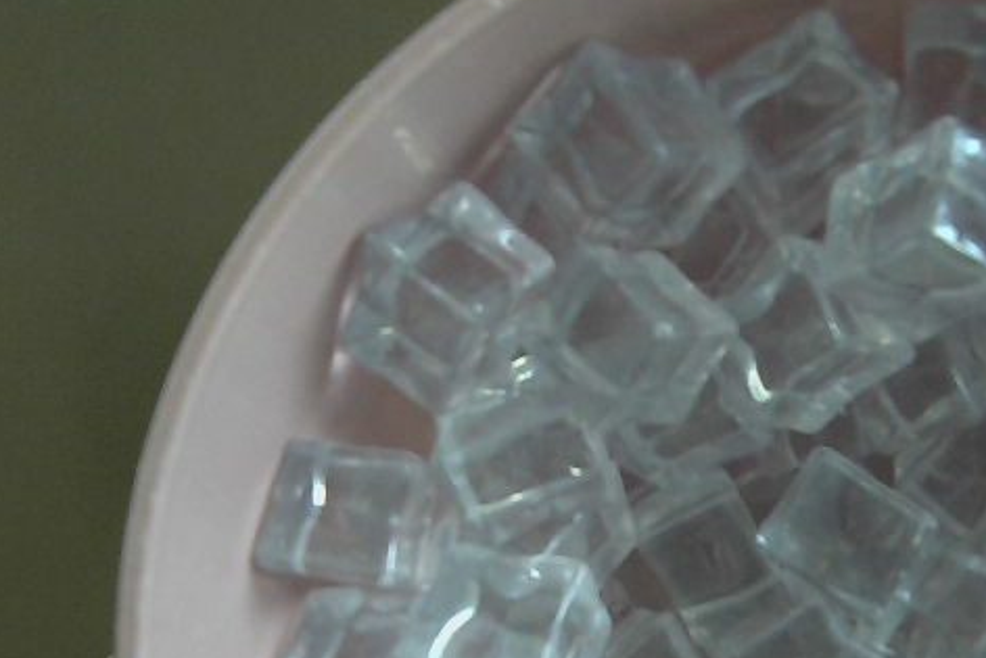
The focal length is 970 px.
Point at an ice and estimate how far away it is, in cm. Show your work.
Pixel: (351, 517)
Endpoints: (267, 502), (445, 526)
Span in the image = sqrt((445 - 267)**2 + (526 - 502)**2) = 180 px
Physical span ~ 2.6 cm
Distance = focal length * physical span / span in the image = 970 * 2.6 / 180 = 14.0 cm
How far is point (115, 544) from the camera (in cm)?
21.3
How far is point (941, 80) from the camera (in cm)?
14.3
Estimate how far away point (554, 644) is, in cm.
14.3
